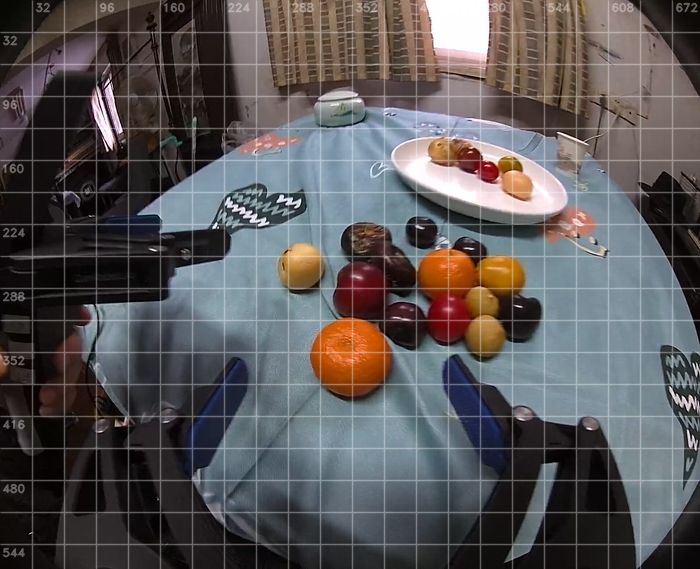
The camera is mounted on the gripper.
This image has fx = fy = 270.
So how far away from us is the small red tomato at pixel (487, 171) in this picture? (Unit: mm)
316
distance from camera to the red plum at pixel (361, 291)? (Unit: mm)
176
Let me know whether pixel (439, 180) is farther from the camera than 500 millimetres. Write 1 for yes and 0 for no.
0
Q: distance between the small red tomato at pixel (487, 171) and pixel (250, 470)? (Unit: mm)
415
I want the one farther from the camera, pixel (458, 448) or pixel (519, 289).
pixel (519, 289)
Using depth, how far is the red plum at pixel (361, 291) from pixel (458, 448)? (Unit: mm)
116
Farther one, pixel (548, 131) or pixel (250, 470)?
pixel (548, 131)
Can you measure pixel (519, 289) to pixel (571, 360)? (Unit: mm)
71
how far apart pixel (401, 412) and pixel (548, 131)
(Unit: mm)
1315
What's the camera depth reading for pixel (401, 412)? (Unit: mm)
142
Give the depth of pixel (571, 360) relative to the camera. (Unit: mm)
143
